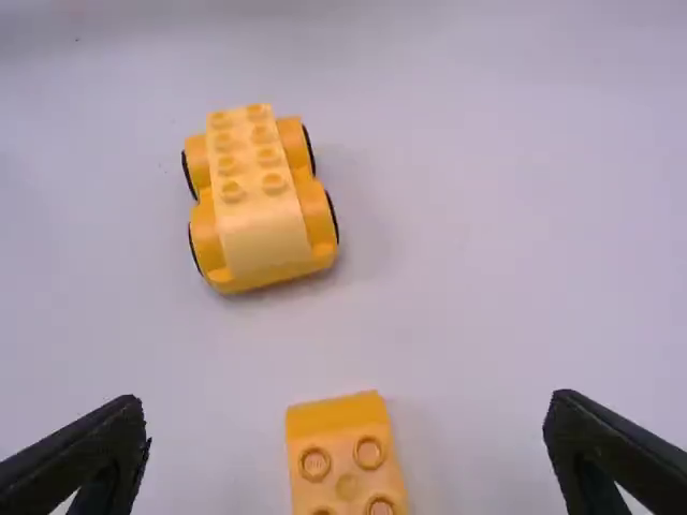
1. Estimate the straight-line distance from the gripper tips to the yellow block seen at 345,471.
around 1.5 in
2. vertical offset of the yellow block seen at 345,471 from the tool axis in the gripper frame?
down: 1.4 in
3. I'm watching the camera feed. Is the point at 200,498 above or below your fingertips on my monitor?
below
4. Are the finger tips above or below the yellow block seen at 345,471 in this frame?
above
